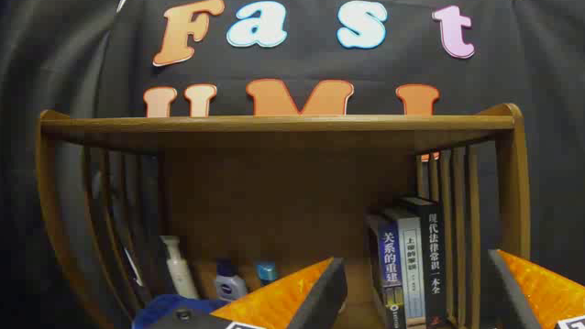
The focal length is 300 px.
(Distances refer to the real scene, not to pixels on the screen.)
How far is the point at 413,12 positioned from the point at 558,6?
0.738m

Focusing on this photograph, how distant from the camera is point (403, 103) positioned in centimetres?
102.5

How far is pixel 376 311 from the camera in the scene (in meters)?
0.537

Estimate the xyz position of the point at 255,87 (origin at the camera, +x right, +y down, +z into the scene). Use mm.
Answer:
(-144, -297, 1028)

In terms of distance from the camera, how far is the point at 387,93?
1023mm

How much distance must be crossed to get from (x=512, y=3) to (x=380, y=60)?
0.961 metres

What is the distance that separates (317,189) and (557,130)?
103.7 cm

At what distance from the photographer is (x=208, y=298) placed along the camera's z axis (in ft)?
2.042

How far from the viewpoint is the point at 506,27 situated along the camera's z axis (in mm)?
1028

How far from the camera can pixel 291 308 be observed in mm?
105

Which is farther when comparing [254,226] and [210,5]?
[210,5]

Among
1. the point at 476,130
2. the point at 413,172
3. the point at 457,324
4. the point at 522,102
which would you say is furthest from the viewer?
the point at 522,102

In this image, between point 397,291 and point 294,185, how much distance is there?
304 millimetres

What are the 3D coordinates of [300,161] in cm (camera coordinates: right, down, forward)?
(1.5, -0.6, 61.2)

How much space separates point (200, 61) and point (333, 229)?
84.2 cm

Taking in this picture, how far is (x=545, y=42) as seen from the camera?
884mm

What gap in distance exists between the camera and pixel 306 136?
29.1cm

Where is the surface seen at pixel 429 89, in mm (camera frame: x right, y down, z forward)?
(511, -333, 1026)

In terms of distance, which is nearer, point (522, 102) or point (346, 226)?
point (346, 226)

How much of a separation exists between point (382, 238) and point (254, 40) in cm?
93.0

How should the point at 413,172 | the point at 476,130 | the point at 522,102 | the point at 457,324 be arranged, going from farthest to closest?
the point at 522,102 → the point at 413,172 → the point at 457,324 → the point at 476,130

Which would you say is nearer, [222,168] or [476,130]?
[476,130]

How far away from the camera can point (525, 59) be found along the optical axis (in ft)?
3.350
